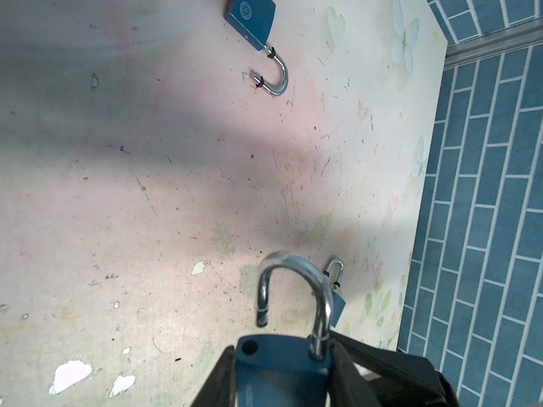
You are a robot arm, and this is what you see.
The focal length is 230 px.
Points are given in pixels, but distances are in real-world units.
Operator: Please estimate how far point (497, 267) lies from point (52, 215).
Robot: 28.2 inches
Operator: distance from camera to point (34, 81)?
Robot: 5.2 inches
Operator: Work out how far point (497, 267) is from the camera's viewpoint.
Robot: 18.5 inches
